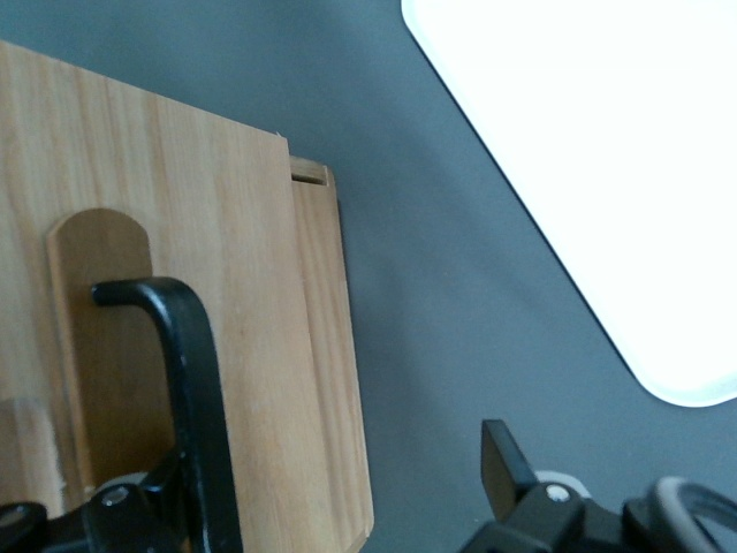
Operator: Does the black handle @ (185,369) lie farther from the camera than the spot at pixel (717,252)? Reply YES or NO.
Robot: NO
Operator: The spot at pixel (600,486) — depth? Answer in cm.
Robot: 33.8 centimetres
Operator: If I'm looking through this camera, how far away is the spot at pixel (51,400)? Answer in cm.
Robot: 12.3 centimetres
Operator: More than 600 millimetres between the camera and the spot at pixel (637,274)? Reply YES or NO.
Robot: NO
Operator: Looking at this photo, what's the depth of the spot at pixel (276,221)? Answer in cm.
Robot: 22.6 centimetres
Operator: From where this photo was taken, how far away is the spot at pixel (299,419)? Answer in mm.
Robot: 230 millimetres
